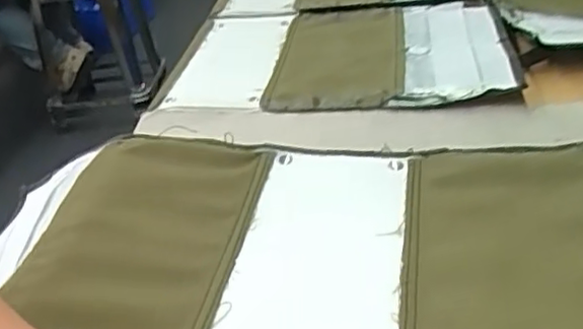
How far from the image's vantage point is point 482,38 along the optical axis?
640 mm

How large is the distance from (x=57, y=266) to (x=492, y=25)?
0.486m

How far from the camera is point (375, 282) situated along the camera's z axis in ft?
1.700

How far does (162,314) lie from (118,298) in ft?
0.088

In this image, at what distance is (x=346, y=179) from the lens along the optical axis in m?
0.469

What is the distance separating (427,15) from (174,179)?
0.400m

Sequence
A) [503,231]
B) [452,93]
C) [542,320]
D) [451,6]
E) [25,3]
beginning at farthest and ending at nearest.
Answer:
[25,3] > [451,6] > [452,93] > [503,231] > [542,320]

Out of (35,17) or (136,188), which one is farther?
(35,17)

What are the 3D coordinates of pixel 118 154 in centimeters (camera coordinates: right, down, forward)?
(-11.7, -0.6, 45.7)

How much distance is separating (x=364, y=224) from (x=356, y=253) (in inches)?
1.10

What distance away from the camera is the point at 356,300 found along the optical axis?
1.730 ft

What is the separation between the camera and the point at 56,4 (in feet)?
7.470

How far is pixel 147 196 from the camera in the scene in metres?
0.420

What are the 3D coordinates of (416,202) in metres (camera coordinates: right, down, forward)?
(0.075, 0.023, 0.406)

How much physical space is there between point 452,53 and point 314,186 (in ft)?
0.761

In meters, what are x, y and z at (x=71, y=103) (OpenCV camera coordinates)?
(-0.753, -0.210, 2.326)

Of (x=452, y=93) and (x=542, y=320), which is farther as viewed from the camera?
(x=452, y=93)

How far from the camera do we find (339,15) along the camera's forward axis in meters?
0.766

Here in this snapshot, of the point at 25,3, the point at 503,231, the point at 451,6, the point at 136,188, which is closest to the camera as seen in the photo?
the point at 503,231

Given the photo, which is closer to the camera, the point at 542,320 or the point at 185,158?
the point at 542,320

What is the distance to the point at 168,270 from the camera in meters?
0.367

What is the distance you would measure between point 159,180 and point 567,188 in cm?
24.7

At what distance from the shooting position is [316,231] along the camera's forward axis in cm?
50.0
